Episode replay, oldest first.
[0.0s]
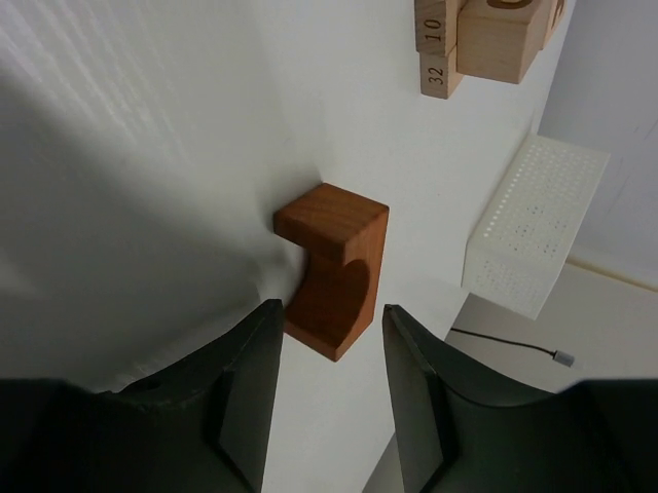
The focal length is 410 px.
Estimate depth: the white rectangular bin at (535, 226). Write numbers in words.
Forty-six centimetres.
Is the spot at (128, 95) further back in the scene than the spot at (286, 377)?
No.
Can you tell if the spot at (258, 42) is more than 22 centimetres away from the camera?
No.
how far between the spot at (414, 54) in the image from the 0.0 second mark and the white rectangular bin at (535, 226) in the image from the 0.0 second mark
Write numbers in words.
Thirty-four centimetres.
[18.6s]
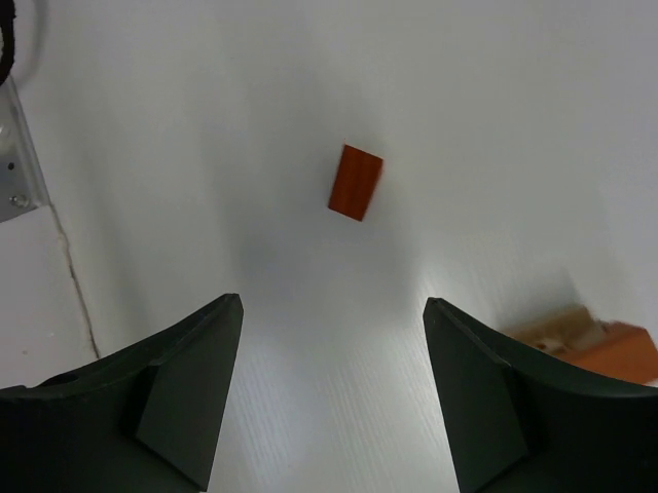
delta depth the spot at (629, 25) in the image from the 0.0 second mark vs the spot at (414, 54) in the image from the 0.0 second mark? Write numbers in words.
Thirty-four centimetres.
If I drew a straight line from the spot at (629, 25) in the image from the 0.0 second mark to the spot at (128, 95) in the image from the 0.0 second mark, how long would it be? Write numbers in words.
Sixty-six centimetres.
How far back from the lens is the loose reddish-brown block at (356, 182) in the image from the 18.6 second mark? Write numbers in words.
Twenty-nine centimetres.
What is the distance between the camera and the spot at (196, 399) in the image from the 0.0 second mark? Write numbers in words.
Six centimetres.
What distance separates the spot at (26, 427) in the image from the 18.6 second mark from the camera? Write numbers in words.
Five centimetres.
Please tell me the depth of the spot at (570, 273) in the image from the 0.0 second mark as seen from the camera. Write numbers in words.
Eighty-nine centimetres.
